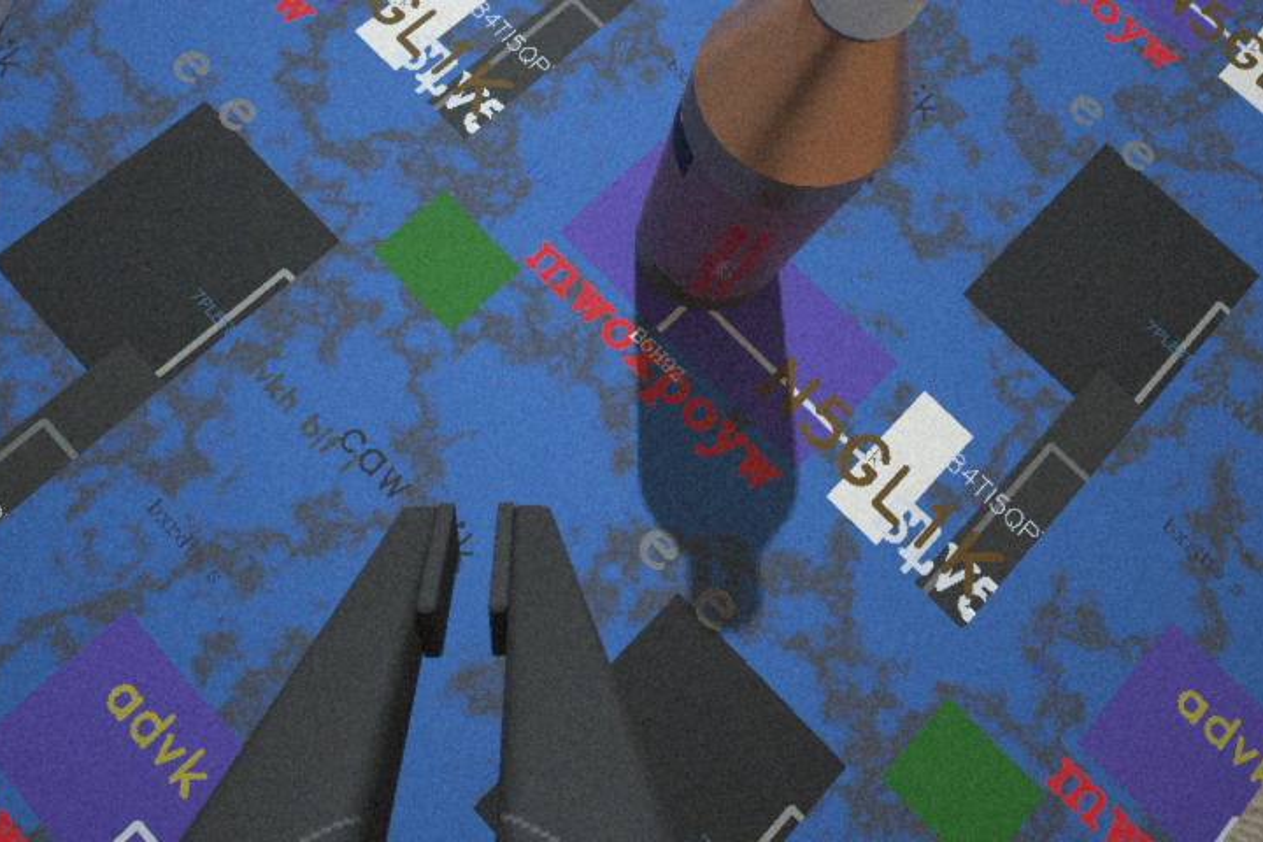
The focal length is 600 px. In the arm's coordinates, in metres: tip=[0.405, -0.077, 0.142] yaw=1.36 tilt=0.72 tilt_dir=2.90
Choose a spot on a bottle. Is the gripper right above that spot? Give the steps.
Bottle: pixel (772, 141)
Spot straight below the gripper: (511, 525)
Offset right in the image ~ 0.079 m
Offset up in the image ~ 0.110 m
Image right, in the arm's axes = (cos(yaw), sin(yaw)) = (cos(1.36), sin(1.36)) = (0.209, 0.978)
Image up, in the arm's axes = (-sin(yaw), cos(yaw)) = (-0.978, 0.209)
Move = offset right * image right + offset up * image up = 0.079 * (0.209, 0.978) + 0.110 * (-0.978, 0.209) = (-0.091, 0.100) m
Target = tip + move = (0.405, -0.077) + (-0.091, 0.100) = (0.314, 0.023) m
Length of the move = sqrt((-0.091)**2 + 0.100**2) = 0.135 m
Lined up (within 0.02 m)? 0.135 >= 0.02, so no
